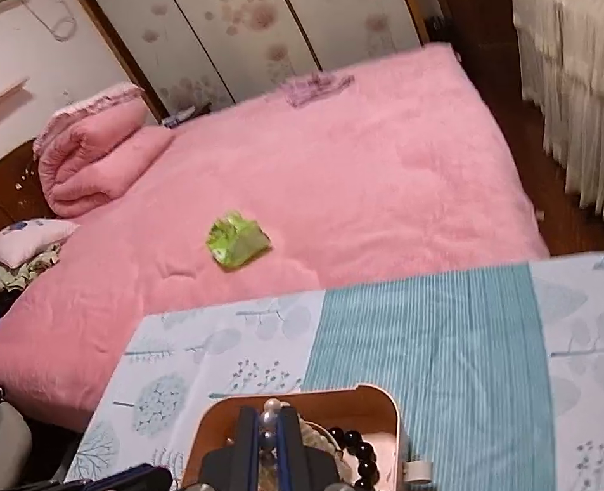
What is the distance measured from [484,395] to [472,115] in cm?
85.9

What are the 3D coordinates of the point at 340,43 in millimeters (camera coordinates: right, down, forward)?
(274, -1354, 2331)

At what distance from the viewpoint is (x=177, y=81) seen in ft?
9.070

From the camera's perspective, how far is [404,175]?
2.674ft

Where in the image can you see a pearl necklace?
(272, 405)

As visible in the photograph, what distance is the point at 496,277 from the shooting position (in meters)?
0.367

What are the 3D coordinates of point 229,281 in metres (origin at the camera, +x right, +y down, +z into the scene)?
(-0.143, 0.071, 0.758)

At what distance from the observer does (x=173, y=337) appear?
0.490 meters

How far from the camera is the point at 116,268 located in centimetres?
105.5

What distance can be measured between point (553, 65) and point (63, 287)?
206.1 cm

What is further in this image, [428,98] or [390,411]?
[428,98]

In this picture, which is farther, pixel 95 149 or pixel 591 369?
pixel 95 149

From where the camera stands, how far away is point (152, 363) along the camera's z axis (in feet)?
1.530

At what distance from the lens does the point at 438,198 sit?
27.95 inches

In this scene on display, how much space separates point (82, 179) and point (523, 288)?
6.183 feet

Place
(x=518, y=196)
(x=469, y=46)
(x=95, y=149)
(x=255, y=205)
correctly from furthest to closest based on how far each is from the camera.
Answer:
(x=469, y=46) → (x=95, y=149) → (x=255, y=205) → (x=518, y=196)

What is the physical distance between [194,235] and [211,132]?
38.56 inches

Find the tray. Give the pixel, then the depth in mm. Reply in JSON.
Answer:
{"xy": [382, 396], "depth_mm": 270}

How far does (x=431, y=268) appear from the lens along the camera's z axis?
0.586m
